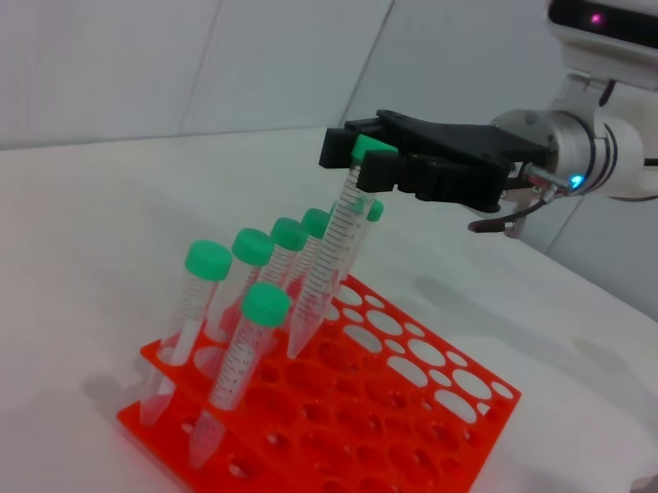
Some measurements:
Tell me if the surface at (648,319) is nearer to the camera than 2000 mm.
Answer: Yes.
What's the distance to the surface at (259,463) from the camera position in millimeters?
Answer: 348 mm.
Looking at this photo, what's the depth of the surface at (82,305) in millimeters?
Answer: 416 mm.
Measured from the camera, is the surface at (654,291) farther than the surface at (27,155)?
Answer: Yes.
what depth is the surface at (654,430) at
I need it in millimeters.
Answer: 606 mm.
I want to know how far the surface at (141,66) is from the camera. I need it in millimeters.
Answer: 624 mm.
